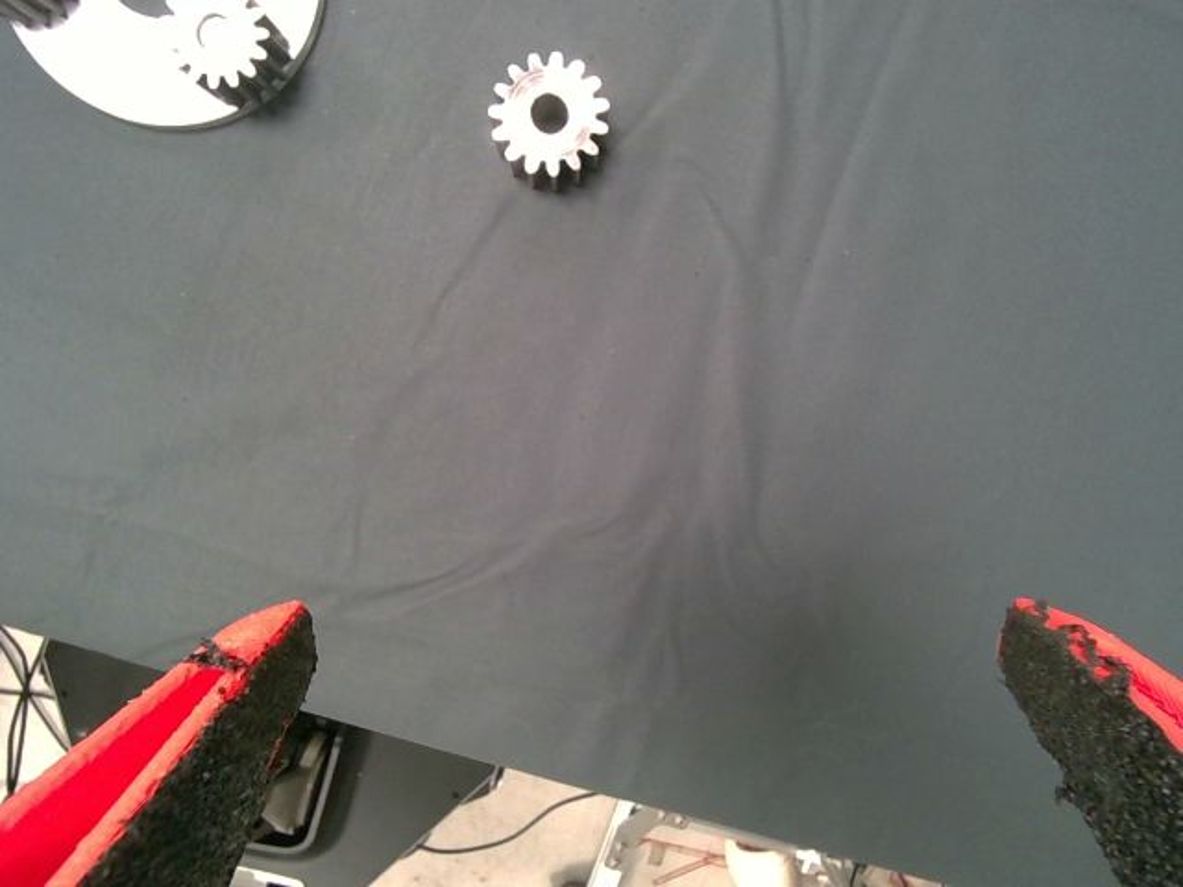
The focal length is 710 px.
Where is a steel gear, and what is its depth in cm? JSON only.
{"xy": [548, 111], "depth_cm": 30.8}
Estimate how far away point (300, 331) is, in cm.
33.8
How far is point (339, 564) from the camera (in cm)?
35.3
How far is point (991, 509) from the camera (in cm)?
36.7
